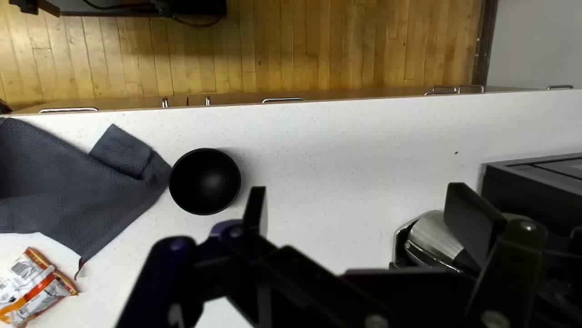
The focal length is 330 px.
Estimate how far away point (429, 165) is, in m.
0.78
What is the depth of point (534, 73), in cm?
130.4
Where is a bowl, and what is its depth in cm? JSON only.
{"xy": [205, 181], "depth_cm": 61.6}
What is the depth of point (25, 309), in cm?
57.3
